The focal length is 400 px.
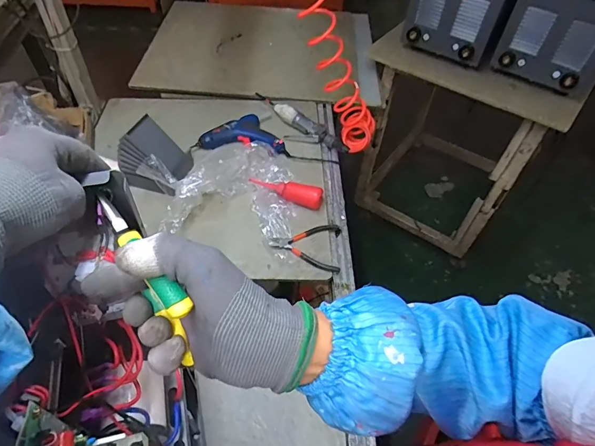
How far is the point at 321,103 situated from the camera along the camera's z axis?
1.22 meters

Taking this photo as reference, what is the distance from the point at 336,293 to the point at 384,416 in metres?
0.54

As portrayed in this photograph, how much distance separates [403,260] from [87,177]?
1.72m

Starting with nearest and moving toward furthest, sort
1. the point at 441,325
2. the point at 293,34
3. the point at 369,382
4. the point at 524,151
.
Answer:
the point at 369,382
the point at 441,325
the point at 524,151
the point at 293,34

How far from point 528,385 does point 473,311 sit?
5.9 centimetres

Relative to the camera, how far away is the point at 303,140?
1.08m

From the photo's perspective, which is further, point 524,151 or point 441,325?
point 524,151

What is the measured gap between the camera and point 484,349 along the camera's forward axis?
295 mm

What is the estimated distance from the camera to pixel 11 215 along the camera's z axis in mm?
226

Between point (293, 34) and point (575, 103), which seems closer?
point (575, 103)

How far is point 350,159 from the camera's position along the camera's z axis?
173.3 centimetres

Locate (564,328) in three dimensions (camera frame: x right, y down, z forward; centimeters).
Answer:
(18.0, 7.2, 28.4)

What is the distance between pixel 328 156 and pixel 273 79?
1.521 ft

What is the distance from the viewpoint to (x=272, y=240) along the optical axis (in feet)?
2.81

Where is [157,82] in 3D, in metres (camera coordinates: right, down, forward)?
(-0.446, -0.450, 1.255)

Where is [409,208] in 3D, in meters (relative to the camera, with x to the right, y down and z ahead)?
(0.581, -0.076, 2.146)

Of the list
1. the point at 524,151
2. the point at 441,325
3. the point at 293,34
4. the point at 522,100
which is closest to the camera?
the point at 441,325

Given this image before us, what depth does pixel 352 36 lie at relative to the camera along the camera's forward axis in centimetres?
159.6

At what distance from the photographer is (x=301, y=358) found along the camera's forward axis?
0.820 ft

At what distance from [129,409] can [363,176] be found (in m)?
1.56

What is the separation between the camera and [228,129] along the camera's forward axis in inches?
41.43

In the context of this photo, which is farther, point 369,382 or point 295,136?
point 295,136

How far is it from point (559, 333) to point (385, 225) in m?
1.63
